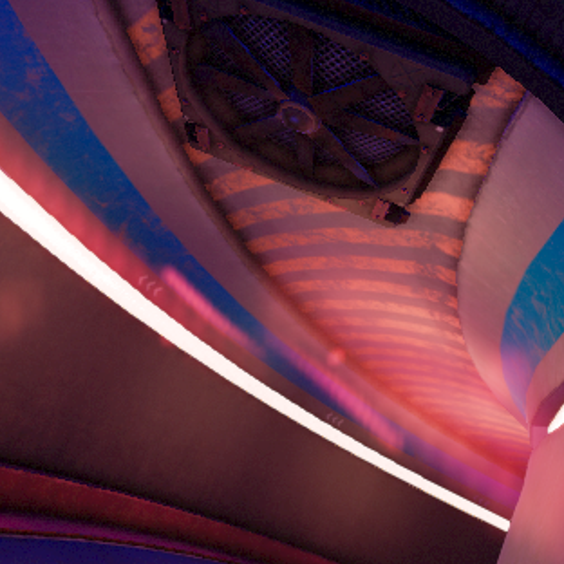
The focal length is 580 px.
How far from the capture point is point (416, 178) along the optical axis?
11912 millimetres

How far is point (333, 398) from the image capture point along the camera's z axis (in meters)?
32.3

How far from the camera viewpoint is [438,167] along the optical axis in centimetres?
1186

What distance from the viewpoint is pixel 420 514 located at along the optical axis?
3771 cm

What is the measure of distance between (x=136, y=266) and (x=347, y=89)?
11.7 metres

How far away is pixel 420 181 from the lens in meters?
12.1

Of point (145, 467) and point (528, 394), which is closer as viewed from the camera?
point (528, 394)

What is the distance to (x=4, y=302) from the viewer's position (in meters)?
16.1

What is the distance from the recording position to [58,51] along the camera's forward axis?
12.6 metres

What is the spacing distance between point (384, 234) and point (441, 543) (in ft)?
97.3

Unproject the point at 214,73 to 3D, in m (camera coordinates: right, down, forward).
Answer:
(-1.41, -4.19, 12.36)

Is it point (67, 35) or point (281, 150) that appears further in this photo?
point (281, 150)

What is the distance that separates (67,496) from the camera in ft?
64.5

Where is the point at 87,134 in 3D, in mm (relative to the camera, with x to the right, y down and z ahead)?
(-4973, -3666, 15135)

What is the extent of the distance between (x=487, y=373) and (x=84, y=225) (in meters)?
14.4

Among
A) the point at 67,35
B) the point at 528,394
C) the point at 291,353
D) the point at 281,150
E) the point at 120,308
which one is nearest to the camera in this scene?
the point at 67,35

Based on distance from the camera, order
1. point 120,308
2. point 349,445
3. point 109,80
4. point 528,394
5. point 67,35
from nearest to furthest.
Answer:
1. point 67,35
2. point 109,80
3. point 528,394
4. point 120,308
5. point 349,445

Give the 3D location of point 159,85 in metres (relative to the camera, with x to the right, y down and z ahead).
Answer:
(-2.91, -4.56, 14.26)

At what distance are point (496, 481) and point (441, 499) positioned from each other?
3.84 m

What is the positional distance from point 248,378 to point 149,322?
303 inches

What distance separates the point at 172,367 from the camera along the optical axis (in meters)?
24.2

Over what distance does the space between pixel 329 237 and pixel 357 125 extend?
731cm

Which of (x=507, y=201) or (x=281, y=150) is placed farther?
(x=281, y=150)
